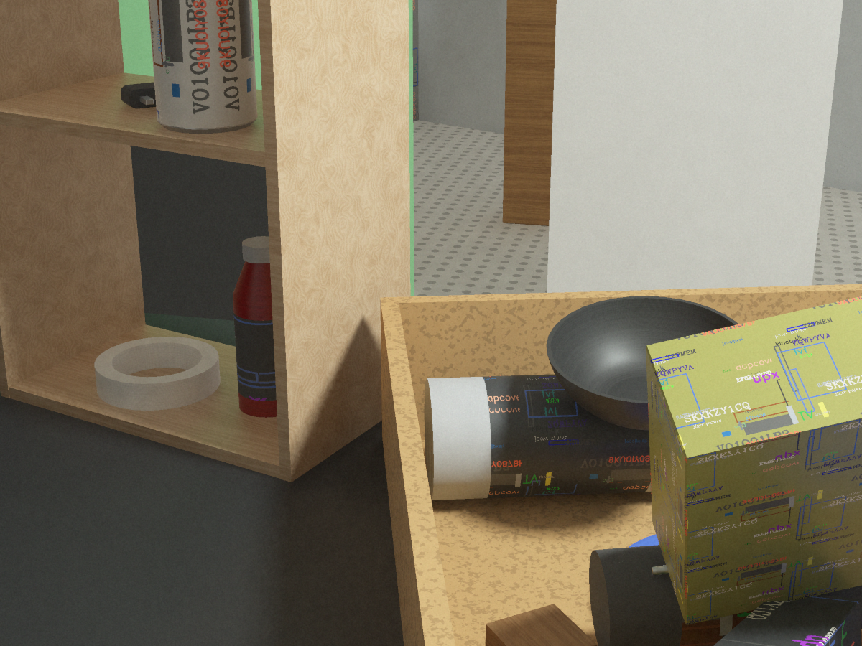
Input: Say the depth of the spot at pixel (703, 636). (in inches)
Output: 28.9 in
Input: Give the depth of the spot at pixel (114, 464) relative to the camera. (in inches)
Output: 40.3 in
Input: Relative to the camera, is the spot at pixel (275, 320) nearer than the spot at pixel (37, 202)? Answer yes or no.
Output: Yes
Input: Check whether the distance from the camera to the spot at pixel (22, 150) exceeds 20 in. Answer yes or no.
Output: Yes
Input: Say which is more distant from the camera: the spot at pixel (478, 110) or the spot at pixel (398, 94).
Output: The spot at pixel (478, 110)
Input: Distance, the spot at pixel (22, 150) to the spot at pixel (703, 636)? (in inches)
Output: 27.1 in
